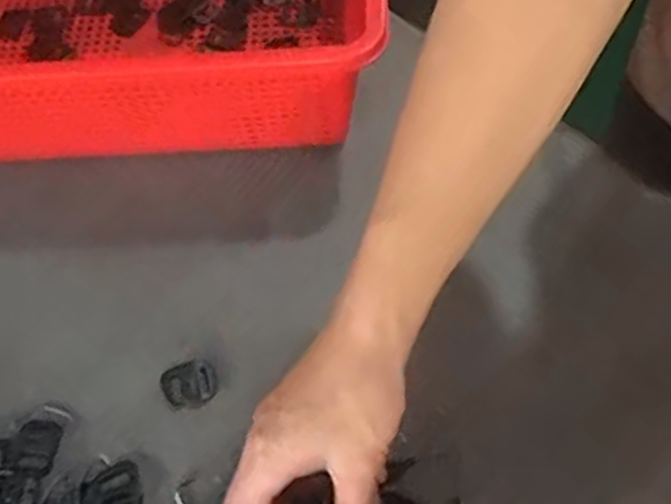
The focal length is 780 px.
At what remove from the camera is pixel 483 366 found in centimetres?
47.5

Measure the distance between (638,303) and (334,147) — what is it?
230 millimetres

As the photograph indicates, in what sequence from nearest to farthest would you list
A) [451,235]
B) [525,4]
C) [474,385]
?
[525,4]
[451,235]
[474,385]

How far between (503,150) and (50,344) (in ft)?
1.065

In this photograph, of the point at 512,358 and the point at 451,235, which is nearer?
the point at 451,235

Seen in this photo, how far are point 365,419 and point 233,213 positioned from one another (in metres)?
0.237

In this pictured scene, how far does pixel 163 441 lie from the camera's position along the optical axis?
0.477m

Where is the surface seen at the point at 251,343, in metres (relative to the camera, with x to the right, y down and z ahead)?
(-0.053, 0.056, 0.504)

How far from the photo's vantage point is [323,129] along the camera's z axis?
0.546 metres

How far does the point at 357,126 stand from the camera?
0.562 metres

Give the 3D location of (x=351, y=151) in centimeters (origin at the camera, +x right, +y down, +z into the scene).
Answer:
(1.2, -7.4, 56.1)

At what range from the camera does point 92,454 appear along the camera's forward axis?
475 mm

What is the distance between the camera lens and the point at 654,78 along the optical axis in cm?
54.1

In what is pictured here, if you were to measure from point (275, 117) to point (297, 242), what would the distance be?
8.6 cm

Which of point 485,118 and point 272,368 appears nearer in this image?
point 485,118

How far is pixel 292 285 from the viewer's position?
1.716 ft

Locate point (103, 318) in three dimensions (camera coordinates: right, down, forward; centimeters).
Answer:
(-15.1, 4.1, 51.9)

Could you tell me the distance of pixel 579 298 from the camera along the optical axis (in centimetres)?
49.2

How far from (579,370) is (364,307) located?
0.191m

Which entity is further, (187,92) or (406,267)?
(187,92)

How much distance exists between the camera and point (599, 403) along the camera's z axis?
0.471 m

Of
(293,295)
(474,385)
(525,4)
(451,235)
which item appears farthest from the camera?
(293,295)

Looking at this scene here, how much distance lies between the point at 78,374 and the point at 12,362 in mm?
45
